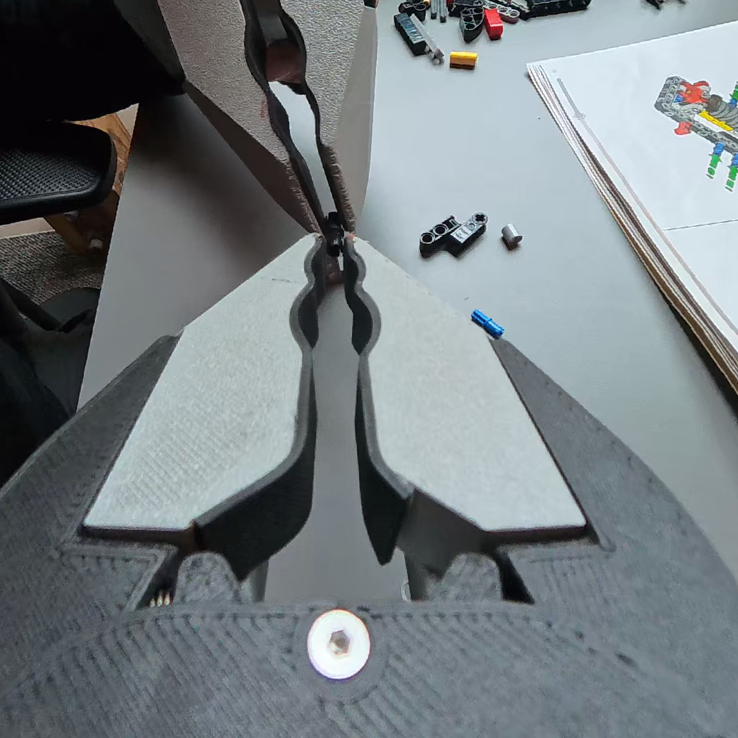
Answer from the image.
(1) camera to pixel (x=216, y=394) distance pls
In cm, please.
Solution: Roughly 8.4 cm from the viewpoint.
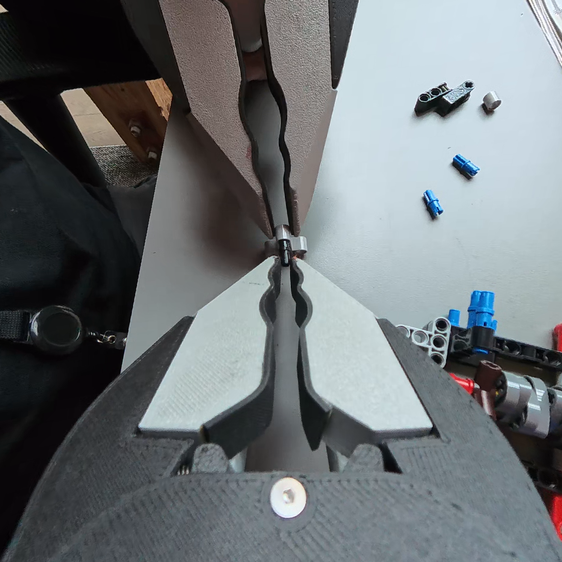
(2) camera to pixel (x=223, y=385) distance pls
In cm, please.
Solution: Roughly 7.3 cm from the viewpoint.
